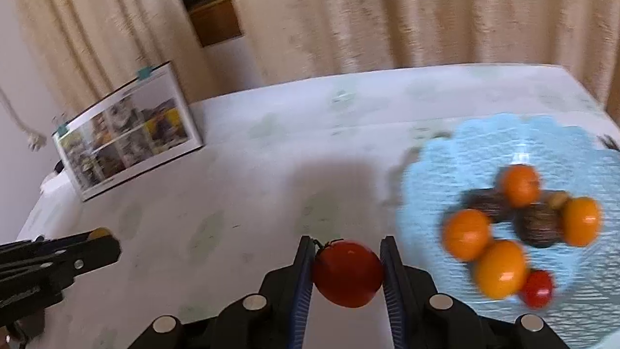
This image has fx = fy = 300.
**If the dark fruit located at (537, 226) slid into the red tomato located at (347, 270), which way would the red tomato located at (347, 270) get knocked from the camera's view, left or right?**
left

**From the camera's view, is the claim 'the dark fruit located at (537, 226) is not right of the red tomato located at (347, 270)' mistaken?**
yes

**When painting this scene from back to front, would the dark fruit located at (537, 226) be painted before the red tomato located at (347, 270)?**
yes

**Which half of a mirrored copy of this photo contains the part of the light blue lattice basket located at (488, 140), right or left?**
left

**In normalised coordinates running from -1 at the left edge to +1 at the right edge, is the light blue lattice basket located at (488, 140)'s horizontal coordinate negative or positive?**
positive

